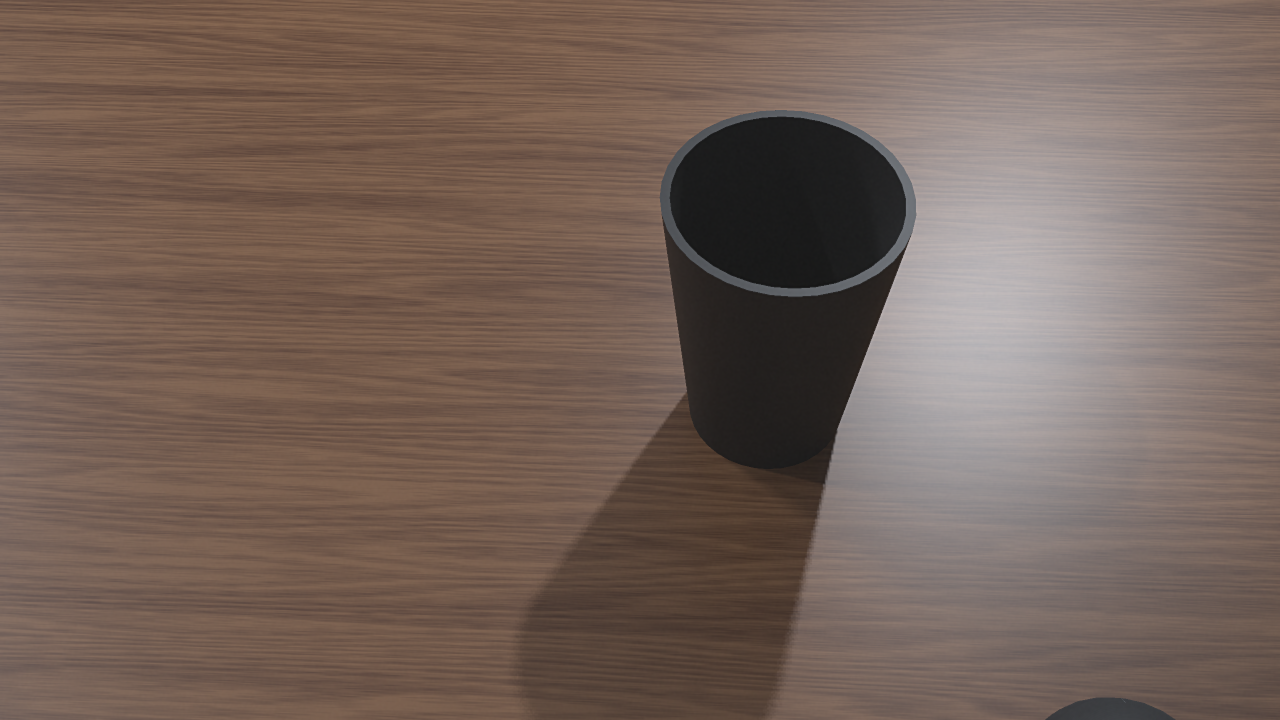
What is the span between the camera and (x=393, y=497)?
0.519 m

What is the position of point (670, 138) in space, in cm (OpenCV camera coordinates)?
(1.3, -9.1, 62.6)

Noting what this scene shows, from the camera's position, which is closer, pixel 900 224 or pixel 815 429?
pixel 900 224

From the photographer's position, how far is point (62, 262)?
0.584 metres

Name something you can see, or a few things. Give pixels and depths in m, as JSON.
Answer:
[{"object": "cup", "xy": [780, 234], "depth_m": 0.515}]

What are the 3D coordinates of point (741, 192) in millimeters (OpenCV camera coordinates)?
(33, -55, 500)

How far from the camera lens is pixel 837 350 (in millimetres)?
468

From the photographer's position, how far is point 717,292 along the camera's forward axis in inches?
17.55

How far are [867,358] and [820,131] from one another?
10.6 cm

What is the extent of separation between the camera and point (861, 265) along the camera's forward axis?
0.500 meters

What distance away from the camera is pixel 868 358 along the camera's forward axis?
0.556 metres

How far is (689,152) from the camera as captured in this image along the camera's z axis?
47.1 centimetres

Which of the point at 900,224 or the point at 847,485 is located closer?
the point at 900,224

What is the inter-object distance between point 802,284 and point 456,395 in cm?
12.9

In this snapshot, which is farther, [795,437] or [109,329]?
[109,329]

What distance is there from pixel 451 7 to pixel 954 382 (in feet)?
0.940

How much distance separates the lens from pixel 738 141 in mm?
484

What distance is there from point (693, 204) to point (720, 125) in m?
0.027
